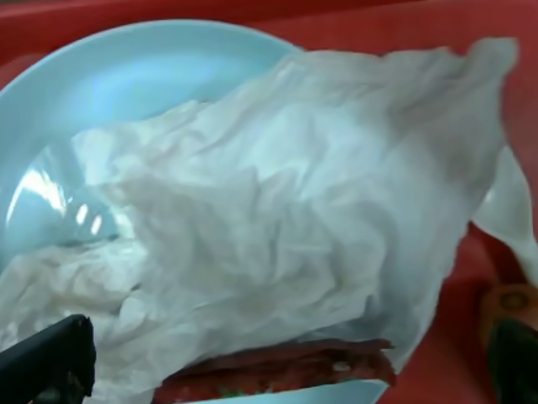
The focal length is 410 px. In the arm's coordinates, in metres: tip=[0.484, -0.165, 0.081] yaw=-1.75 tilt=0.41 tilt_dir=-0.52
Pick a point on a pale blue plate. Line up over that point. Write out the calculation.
Pale blue plate: pixel (44, 130)
Where the gripper would land: (267, 269)
Offset right in the picture ≈ -0.084 m
Offset up in the picture ≈ 0.052 m
Picture right, in the arm's axes = (cos(yaw), sin(yaw)) = (cos(-1.75), sin(-1.75)) = (-0.178, -0.984)
Picture up, in the arm's axes = (-sin(yaw), cos(yaw)) = (0.984, -0.178)
Move = offset right * picture right + offset up * picture up = -0.084 * (-0.178, -0.984) + 0.052 * (0.984, -0.178) = (0.066, 0.073) m
Target = tip + move = (0.484, -0.165) + (0.066, 0.073) = (0.550, -0.092) m
Length of the move = sqrt(0.066^2 + 0.073^2) = 0.098 m
Lined up to begin with (within 0.02 m)? 0.098 >= 0.02, so no
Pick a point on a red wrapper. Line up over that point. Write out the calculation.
Red wrapper: pixel (282, 367)
Where the gripper would land: (267, 269)
Offset right in the picture ≈ 0.005 m
Offset up in the picture ≈ -0.032 m
Picture right, in the arm's axes = (cos(yaw), sin(yaw)) = (cos(-1.75), sin(-1.75)) = (-0.178, -0.984)
Picture up, in the arm's axes = (-sin(yaw), cos(yaw)) = (0.984, -0.178)
Move = offset right * picture right + offset up * picture up = 0.005 * (-0.178, -0.984) + (-0.032) * (0.984, -0.178) = (-0.032, 0.001) m
Target = tip + move = (0.484, -0.165) + (-0.032, 0.001) = (0.452, -0.164) m
Length of the move = sqrt((-0.032)^2 + 0.001^2) = 0.032 m
Lined up to begin with (within 0.02 m)? 0.032 >= 0.02, so no
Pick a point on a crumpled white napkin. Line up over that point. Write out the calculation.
Crumpled white napkin: pixel (293, 204)
Where the gripper would land: (267, 269)
Offset right in the picture ≈ 0.010 m
Offset up in the picture ≈ 0.025 m
Picture right, in the arm's axes = (cos(yaw), sin(yaw)) = (cos(-1.75), sin(-1.75)) = (-0.178, -0.984)
Picture up, in the arm's axes = (-sin(yaw), cos(yaw)) = (0.984, -0.178)
Move = offset right * picture right + offset up * picture up = 0.010 * (-0.178, -0.984) + 0.025 * (0.984, -0.178) = (0.023, -0.014) m
Target = tip + move = (0.484, -0.165) + (0.023, -0.014) = (0.507, -0.179) m
Length of the move = sqrt(0.023^2 + (-0.014)^2) = 0.027 m
Lined up to begin with (within 0.02 m)? 0.027 >= 0.02, so no
